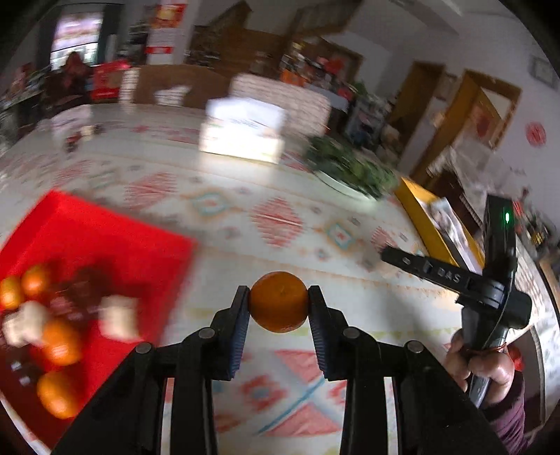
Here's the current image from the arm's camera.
**Question:** How far away does the surface at (354, 261) sit from the point where this was shot (inches)? Reply in plain English.
**Answer:** It's about 10.6 inches away.

**Question:** How far away does the surface at (304, 245) sit from the point where this was shot (inches)? Reply in plain English.
**Answer:** It's about 10.4 inches away.

**Question:** How far away does the surface at (412, 132) sit from the point where this was shot (inches)? Reply in plain English.
**Answer:** It's about 97.2 inches away.

**Question:** How far away does the surface at (260, 323) sit from the point where this was shot (inches)? Reply in plain English.
**Answer:** It's about 4.4 inches away.

